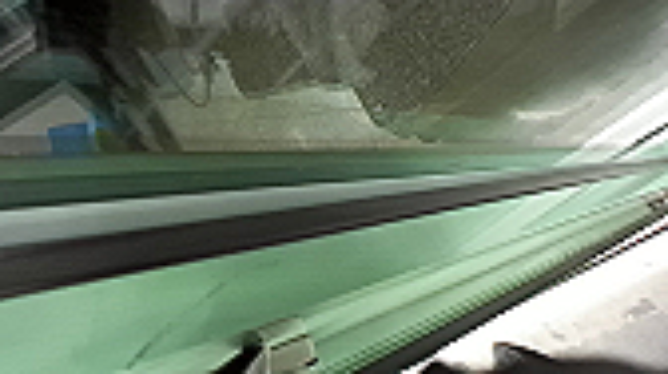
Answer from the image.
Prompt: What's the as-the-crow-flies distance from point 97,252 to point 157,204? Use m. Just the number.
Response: 0.028

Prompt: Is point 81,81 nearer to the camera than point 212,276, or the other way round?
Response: point 81,81

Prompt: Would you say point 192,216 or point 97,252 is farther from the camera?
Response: point 192,216

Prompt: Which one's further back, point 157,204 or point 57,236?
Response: point 157,204

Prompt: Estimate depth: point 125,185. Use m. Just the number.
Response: 0.140

